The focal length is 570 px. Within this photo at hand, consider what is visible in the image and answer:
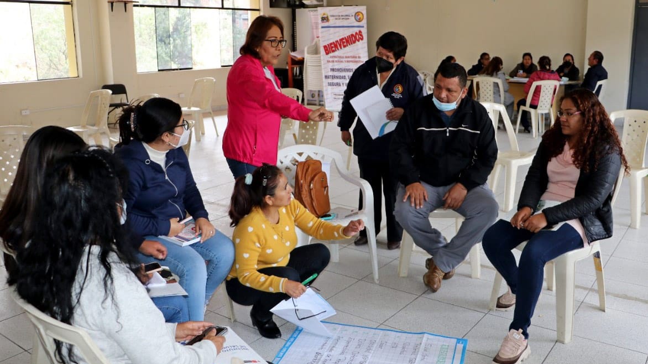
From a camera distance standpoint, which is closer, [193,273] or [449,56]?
[193,273]

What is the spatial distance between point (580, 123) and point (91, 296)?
2165 mm

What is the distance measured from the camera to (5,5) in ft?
27.1

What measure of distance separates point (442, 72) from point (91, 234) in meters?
2.16

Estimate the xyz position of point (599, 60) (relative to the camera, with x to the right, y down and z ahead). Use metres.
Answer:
(4.13, -1.82, 8.54)

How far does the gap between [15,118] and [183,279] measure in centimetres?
732

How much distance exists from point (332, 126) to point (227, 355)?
26.3 feet

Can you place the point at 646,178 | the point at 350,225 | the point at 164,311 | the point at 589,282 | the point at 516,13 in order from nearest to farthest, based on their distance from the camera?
the point at 164,311
the point at 350,225
the point at 589,282
the point at 646,178
the point at 516,13

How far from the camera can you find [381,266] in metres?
3.46

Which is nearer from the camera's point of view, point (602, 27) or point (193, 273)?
point (193, 273)

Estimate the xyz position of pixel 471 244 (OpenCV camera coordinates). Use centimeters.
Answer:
(78, 33, 299)

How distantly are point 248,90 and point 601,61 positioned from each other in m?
7.27

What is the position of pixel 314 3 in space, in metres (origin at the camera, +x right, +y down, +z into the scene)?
(-0.21, -3.86, 12.31)

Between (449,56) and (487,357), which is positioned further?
(449,56)

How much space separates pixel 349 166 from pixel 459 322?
12.0 ft

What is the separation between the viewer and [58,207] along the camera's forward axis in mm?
1312

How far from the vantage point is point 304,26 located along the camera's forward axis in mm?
12664

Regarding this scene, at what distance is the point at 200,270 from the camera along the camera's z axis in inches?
92.0

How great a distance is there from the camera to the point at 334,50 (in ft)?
36.9

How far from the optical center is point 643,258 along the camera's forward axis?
3.56 meters

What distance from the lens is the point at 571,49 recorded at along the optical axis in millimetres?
9758

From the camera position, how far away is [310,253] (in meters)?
2.70

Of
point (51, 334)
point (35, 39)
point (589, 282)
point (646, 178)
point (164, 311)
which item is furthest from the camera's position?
point (35, 39)
